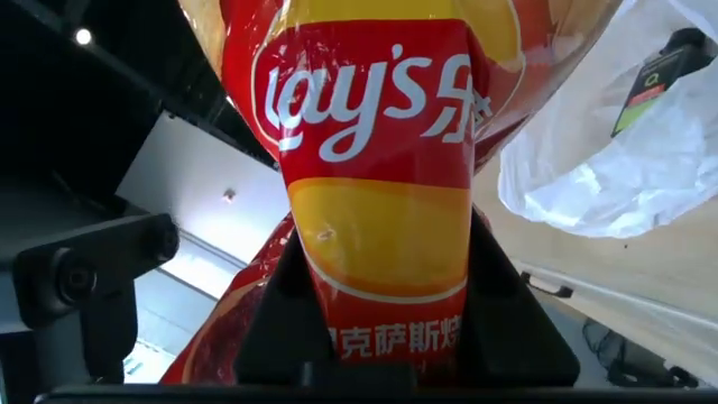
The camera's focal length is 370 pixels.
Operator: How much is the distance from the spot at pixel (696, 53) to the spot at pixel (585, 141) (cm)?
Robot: 15 centimeters
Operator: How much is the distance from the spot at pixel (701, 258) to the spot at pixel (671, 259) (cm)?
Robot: 2 centimeters
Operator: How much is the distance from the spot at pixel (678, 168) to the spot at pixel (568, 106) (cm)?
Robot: 26 centimeters
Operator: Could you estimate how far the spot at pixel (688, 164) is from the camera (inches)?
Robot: 11 inches
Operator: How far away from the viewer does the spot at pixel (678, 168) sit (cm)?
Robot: 27 centimeters
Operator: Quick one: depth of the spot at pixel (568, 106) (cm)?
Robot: 50 centimeters
